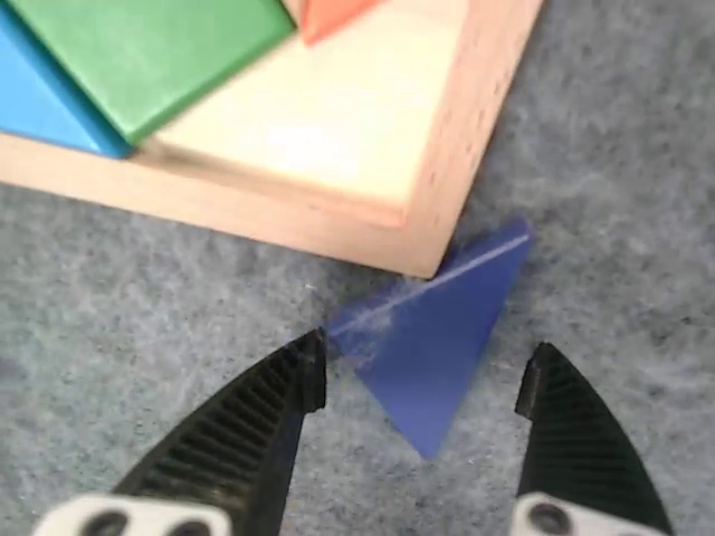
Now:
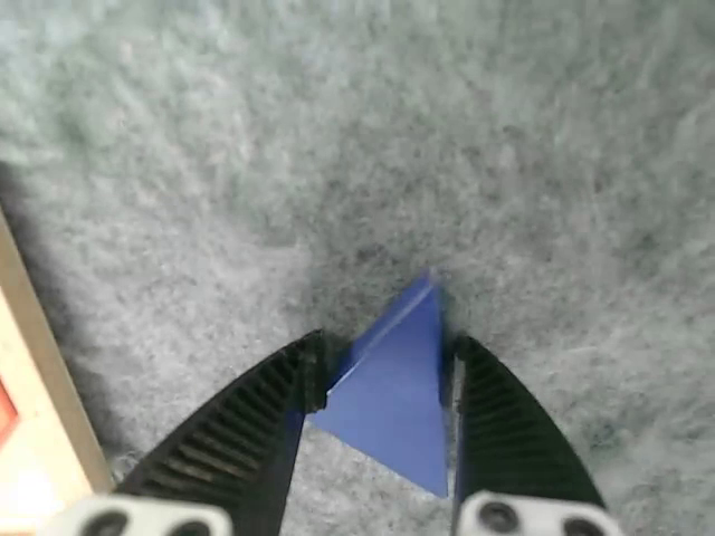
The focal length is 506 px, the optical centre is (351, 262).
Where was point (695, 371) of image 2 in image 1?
out of view
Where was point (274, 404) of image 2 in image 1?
on the gripper
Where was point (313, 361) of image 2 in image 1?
on the gripper
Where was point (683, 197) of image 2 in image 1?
out of view
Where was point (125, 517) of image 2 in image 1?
on the gripper
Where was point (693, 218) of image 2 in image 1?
out of view
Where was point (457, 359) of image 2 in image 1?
on the gripper
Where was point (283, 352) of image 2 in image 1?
on the gripper
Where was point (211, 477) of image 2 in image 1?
on the gripper
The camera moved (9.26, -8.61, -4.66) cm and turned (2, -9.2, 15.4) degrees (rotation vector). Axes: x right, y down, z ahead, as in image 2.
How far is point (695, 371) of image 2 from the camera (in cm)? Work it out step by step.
Match in image 1: out of view, so can't triangulate
Depth by eye: about 11.4 cm
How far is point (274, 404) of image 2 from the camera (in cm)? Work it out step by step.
Match in image 1: it moves with the camera, so can't triangulate
Depth by eye: about 9.9 cm
